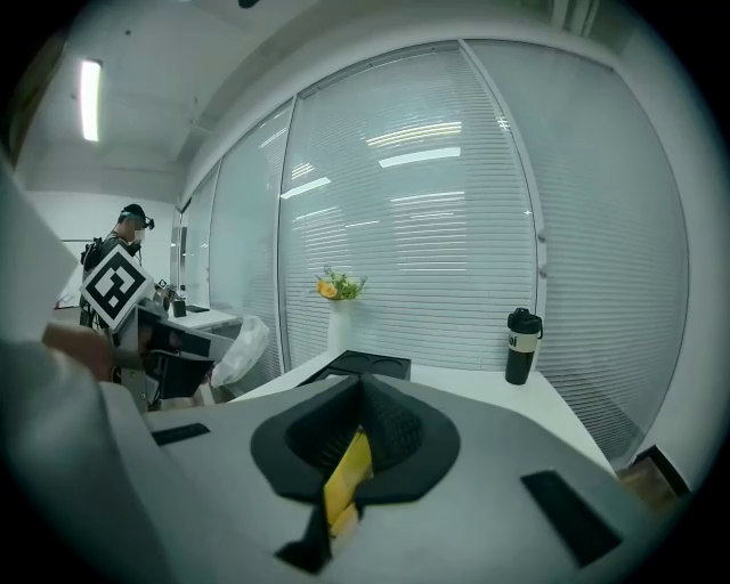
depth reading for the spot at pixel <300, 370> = 52.9 centimeters.
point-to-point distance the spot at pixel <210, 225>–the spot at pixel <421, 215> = 186.3 centimeters.
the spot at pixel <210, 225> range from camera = 126.8 centimeters.
